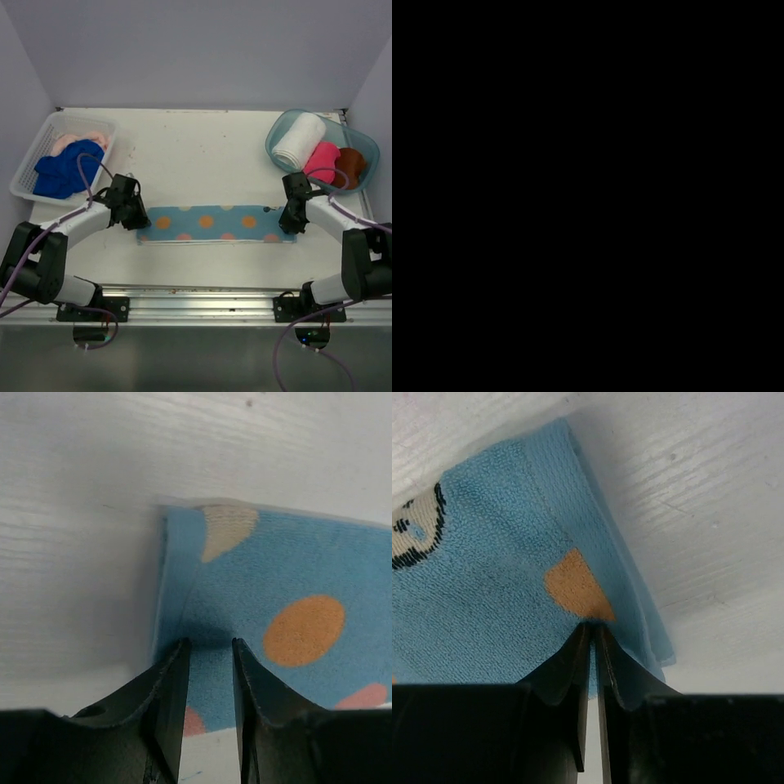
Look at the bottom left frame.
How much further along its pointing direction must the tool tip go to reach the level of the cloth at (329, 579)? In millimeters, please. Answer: 32 millimeters forward.
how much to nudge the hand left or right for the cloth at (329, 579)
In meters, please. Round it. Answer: From here, 0.06 meters to the right.
